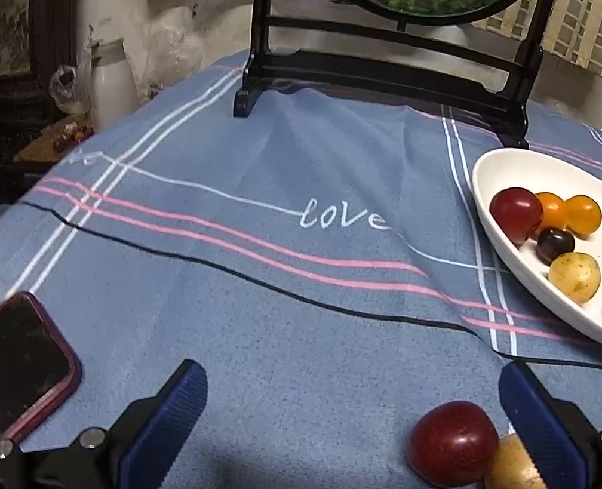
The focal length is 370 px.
**Range to the surface at x=200, y=488 in cm? Tell me briefly.**
Maybe 12.6 cm.

**Would you say the surface at x=499, y=312 sits under 10 cm away from the camera? (Y/N)**
N

**how far away is the surface at x=410, y=251 from the camera in this shot
Report lengths in cm. Tell me briefly.**
23.2 cm from the camera.

**Of the surface at x=538, y=100 and the surface at x=246, y=418, is the latter farther from the camera? (Y/N)**
N

**Checking: how far is the surface at x=297, y=197 from my camera right now in cm? Tell me briefly.**
I'd say 27.7 cm.

**Distance of the surface at x=410, y=251 relative to the surface at x=239, y=397 in cm? Tell me briefly.**
The distance is about 14.1 cm.

